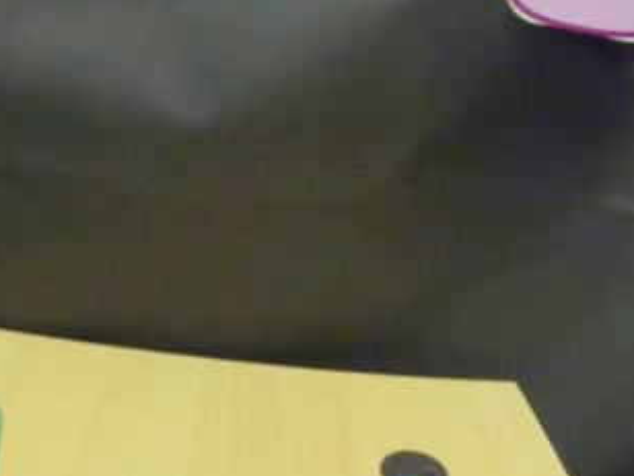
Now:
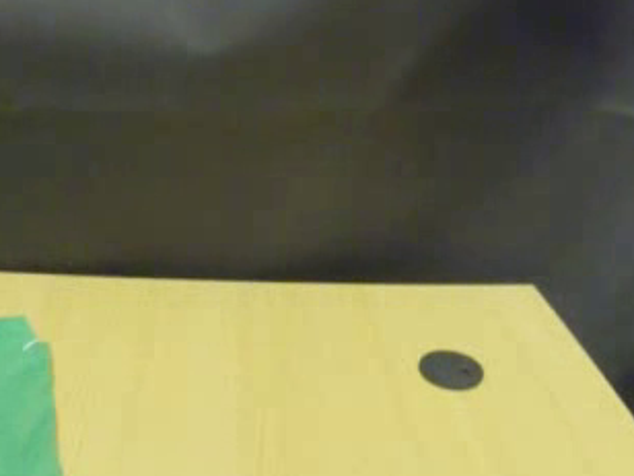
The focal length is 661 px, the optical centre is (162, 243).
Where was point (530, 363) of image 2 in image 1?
[497, 461]
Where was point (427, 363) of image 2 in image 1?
[389, 458]
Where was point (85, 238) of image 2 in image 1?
[52, 297]
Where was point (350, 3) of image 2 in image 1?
[351, 76]
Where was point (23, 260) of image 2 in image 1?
out of view
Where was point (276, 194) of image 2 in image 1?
[253, 271]
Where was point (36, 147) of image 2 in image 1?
[8, 201]
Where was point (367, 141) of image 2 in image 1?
[353, 223]
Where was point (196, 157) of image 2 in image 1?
[172, 227]
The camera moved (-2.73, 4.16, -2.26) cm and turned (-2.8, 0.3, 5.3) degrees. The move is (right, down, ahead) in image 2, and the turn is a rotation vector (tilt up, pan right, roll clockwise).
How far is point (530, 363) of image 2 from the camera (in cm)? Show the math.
Same point in image 1: (497, 461)
Lens distortion: too large to triangulate
Depth by eye ≈ 46.5 cm
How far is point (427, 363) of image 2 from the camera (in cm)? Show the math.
Same point in image 1: (389, 458)
Lens distortion: too large to triangulate
Depth by eye ≈ 47.7 cm
